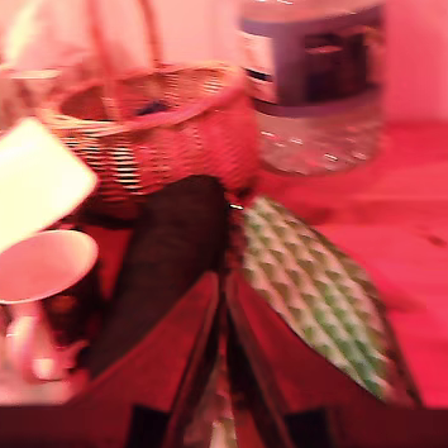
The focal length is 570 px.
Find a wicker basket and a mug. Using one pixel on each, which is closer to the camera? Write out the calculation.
Wicker basket: pixel (205, 129), depth: about 53.6 cm
Mug: pixel (33, 277), depth: about 43.0 cm
Comparison: 43.0 < 53.6
Closer: mug
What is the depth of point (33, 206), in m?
0.475
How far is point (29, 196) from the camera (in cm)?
48.8
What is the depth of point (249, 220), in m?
0.475
